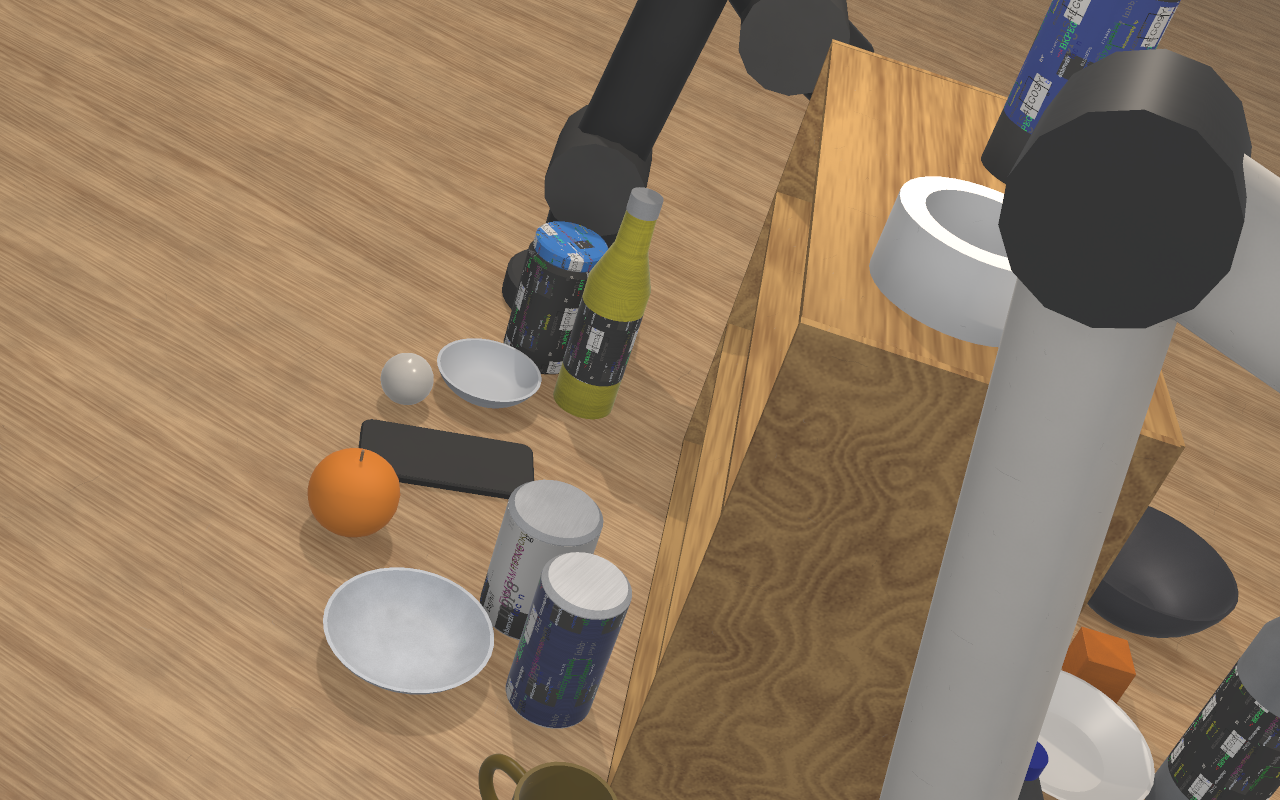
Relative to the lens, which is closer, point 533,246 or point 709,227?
point 533,246

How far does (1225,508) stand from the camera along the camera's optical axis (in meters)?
1.56

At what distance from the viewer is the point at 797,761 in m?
0.92

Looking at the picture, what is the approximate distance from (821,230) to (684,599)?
27.9 centimetres

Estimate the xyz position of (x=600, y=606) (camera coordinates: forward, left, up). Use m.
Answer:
(0.972, 0.027, -0.142)

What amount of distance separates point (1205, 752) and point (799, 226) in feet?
1.71

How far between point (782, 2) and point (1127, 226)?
0.84 m

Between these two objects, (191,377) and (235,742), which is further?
(191,377)

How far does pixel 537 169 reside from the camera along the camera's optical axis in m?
1.76

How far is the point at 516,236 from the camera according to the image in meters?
1.61

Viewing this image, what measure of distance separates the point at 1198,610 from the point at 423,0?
1.40 meters

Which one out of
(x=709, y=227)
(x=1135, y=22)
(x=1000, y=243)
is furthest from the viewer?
(x=709, y=227)

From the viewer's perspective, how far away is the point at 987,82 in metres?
2.55

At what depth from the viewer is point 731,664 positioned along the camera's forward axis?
2.891 ft

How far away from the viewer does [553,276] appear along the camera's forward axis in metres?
1.33

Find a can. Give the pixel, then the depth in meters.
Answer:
(532, 543), 1.039 meters

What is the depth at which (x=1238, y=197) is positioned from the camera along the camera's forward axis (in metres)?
0.44

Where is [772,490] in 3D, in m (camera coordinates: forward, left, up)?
(0.806, -0.076, -0.052)
